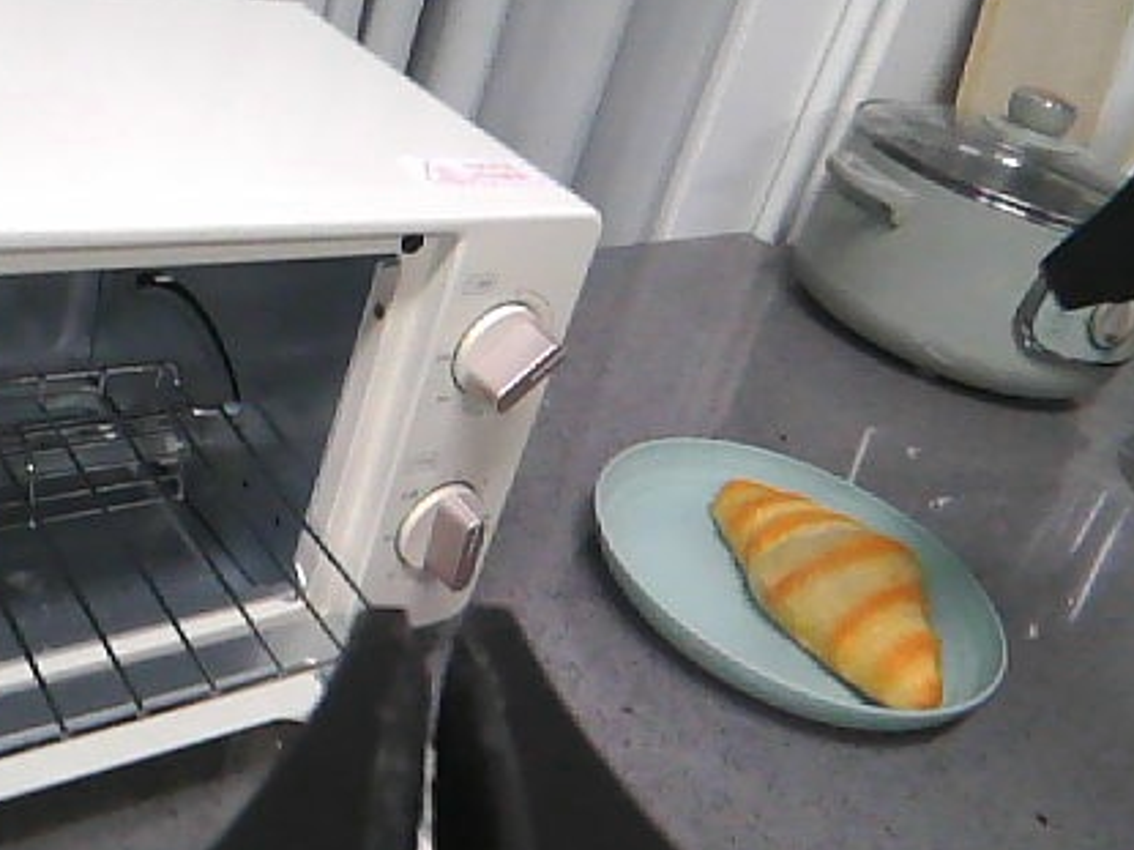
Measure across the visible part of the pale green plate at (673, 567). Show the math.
Actual span ≈ 18.9 cm
Edge pixels: (597, 487), (995, 686)
Span in pixels = sqrt((995 - 597)^2 + (686 - 487)^2) = 445 px
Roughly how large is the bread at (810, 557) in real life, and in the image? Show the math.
Actual span ≈ 13.3 cm
Edge pixels: (728, 485), (941, 672)
Span in pixels = sqrt((941 - 728)^2 + (672 - 485)^2) = 283 px
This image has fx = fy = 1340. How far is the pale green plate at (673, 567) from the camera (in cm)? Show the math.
Depth = focal length * actual span / span in pixels = 1340 * 18.9 / 445 = 56.9 cm
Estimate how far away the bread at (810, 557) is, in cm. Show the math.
Depth = focal length * actual span / span in pixels = 1340 * 13.3 / 283 = 63.0 cm
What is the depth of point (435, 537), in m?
0.474
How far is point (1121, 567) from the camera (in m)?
0.720
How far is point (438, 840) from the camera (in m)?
0.102
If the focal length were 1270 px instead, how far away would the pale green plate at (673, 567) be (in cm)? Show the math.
Depth = focal length * actual span / span in pixels = 1270 * 18.9 / 445 = 53.9 cm
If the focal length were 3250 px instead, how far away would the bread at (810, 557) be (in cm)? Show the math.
Depth = focal length * actual span / span in pixels = 3250 * 13.3 / 283 = 152.7 cm
